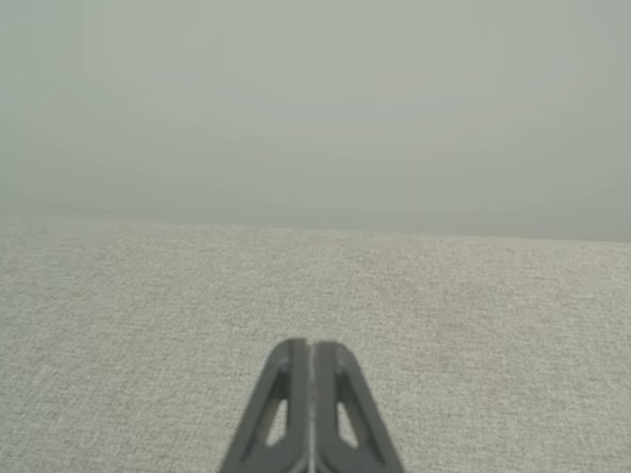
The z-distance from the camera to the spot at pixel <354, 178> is 716 millimeters.
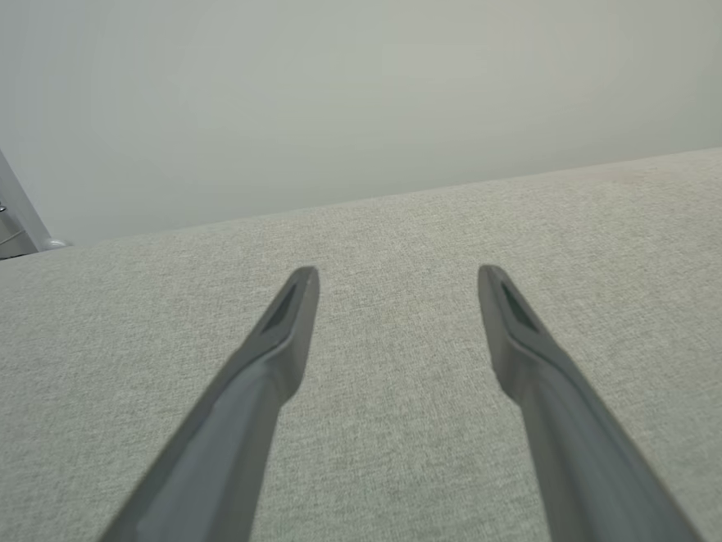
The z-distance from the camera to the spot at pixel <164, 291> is 275 millimeters.
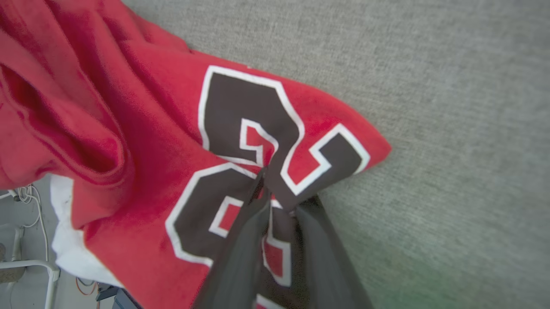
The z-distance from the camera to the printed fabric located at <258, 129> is 90 millimeters.
